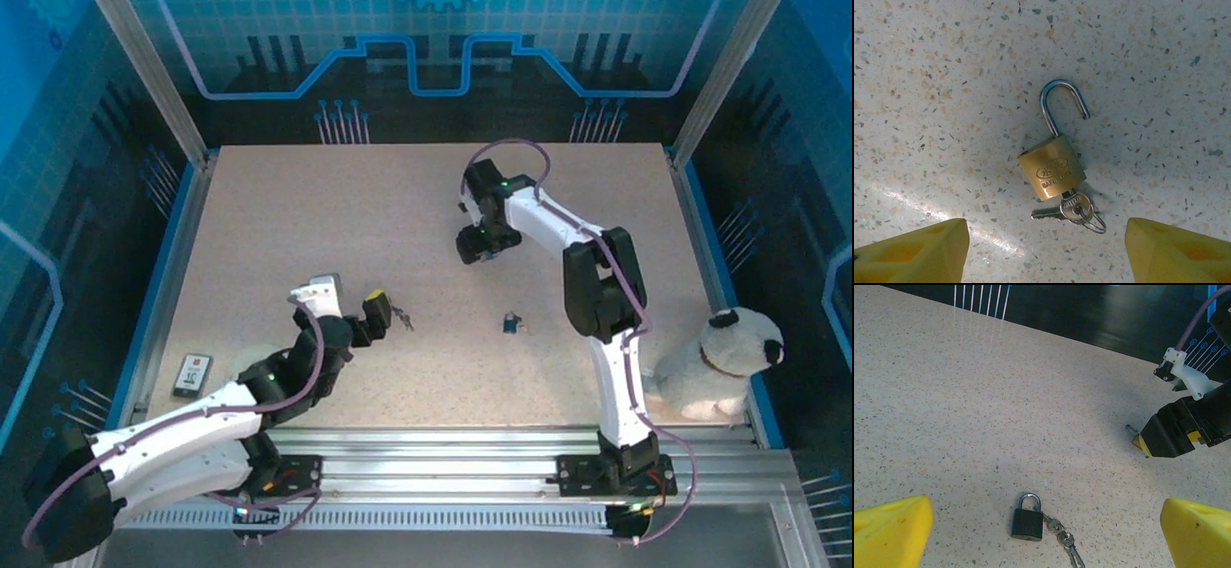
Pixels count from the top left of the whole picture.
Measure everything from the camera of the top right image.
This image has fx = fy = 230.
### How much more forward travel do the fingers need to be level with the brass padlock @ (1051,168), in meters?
It's 0.021 m.

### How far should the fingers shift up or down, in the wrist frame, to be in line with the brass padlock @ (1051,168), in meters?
Approximately 0.016 m up.

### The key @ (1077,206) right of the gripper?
yes

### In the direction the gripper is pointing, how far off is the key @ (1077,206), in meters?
Something like 0.022 m.

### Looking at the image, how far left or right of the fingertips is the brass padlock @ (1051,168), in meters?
About 0.002 m right.

